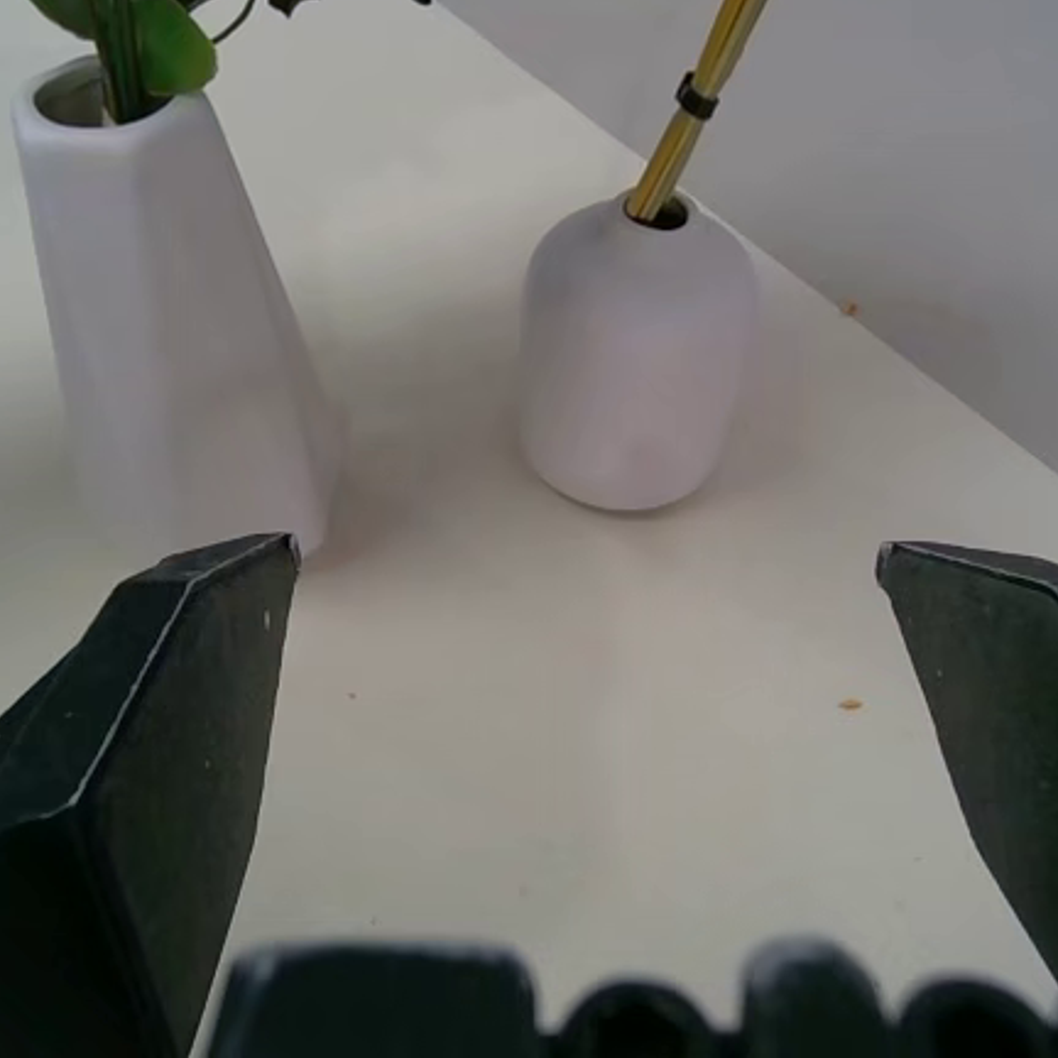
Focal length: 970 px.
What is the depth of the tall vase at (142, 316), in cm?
23.5
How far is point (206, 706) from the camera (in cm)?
7.5
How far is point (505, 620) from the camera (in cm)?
29.2
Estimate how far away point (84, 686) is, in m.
0.065
